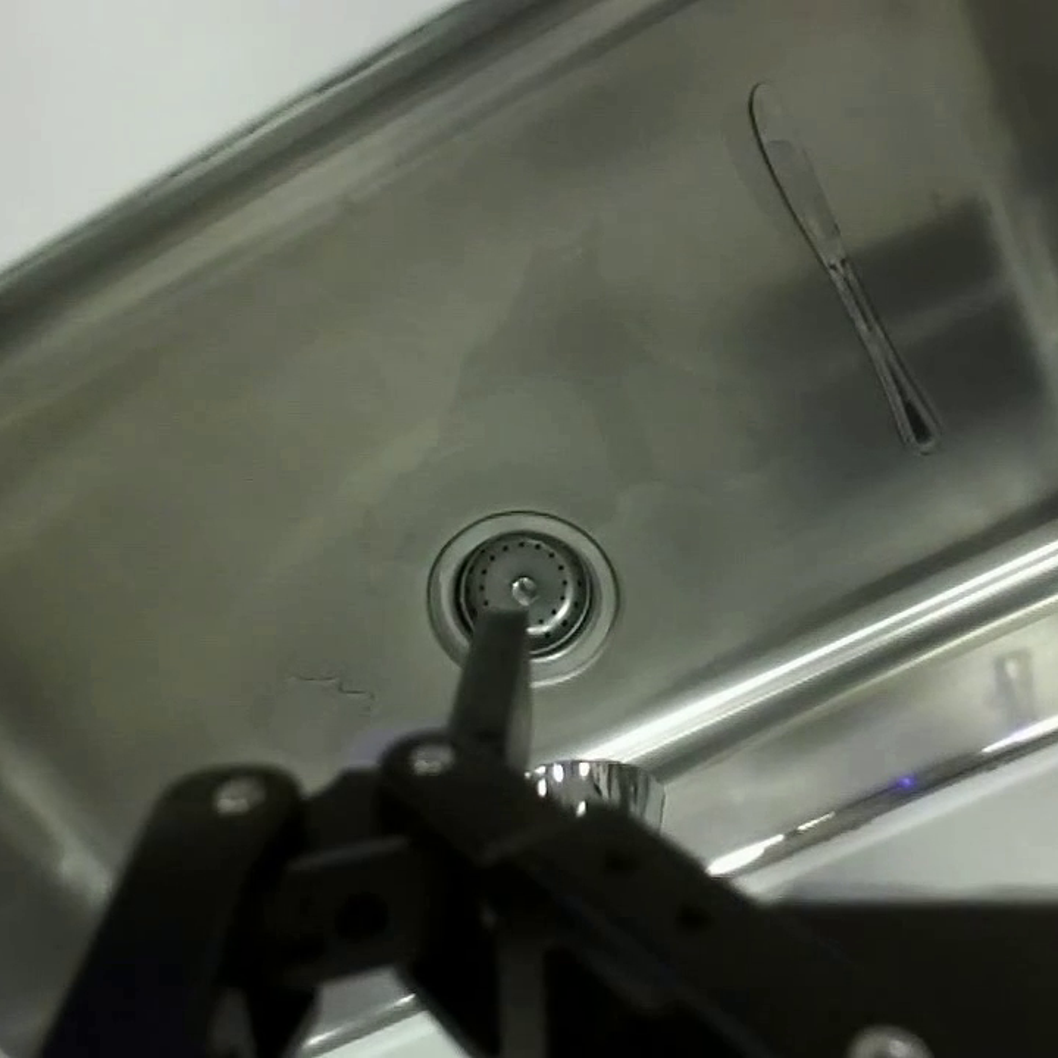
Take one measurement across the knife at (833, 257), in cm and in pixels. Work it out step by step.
True size ≈ 22.2 cm
Edge pixels: (753, 90), (926, 450)
Size in the image = √((926 - 753)² + (450 - 90)²) = 399 px
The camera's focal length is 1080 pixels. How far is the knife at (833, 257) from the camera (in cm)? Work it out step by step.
Distance from the camera = focal length × true size / size in the image = 1080 × 22.2 / 399 = 60.1 cm
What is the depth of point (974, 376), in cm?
60.7
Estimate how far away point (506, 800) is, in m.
0.11
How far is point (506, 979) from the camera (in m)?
0.10
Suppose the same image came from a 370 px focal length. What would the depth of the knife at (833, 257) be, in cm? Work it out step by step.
Distance from the camera = focal length × true size / size in the image = 370 × 22.2 / 399 = 20.6 cm
